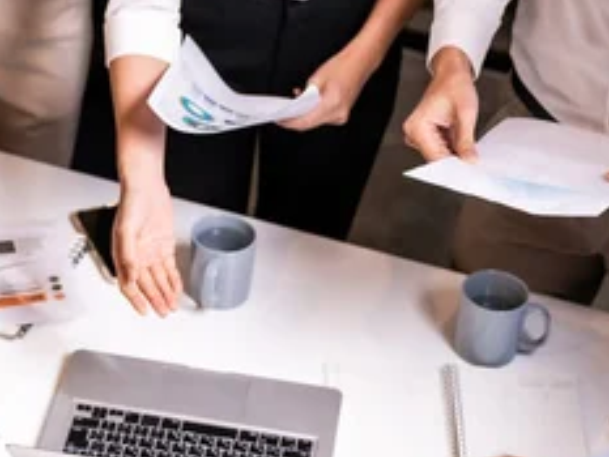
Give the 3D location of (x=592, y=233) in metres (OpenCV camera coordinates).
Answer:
(0.42, 0.01, 2.50)

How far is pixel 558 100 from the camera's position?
2.37 m

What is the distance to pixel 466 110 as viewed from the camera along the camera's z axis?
2230 mm

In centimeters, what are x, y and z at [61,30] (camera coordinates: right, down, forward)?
(-39, -32, 268)

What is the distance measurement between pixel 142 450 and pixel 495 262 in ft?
2.64

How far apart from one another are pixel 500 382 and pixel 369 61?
1.73 feet

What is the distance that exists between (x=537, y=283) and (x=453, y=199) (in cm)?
118

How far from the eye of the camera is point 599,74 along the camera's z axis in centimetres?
230

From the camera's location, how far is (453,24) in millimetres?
2323

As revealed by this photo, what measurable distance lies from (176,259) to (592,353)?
1.85 feet

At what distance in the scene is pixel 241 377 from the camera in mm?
2135

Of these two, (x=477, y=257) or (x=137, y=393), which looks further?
(x=477, y=257)

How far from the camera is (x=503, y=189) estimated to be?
6.75ft

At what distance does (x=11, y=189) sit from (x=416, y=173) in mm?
662

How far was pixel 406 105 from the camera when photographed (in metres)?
3.96

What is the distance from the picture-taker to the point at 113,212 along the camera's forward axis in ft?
7.76

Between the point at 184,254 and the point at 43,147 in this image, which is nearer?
the point at 184,254

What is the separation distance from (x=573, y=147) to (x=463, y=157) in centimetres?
14

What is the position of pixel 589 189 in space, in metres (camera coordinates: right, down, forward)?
(0.34, -0.05, 2.07)

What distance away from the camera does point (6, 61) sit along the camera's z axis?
8.87ft

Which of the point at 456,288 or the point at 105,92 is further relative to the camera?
the point at 105,92
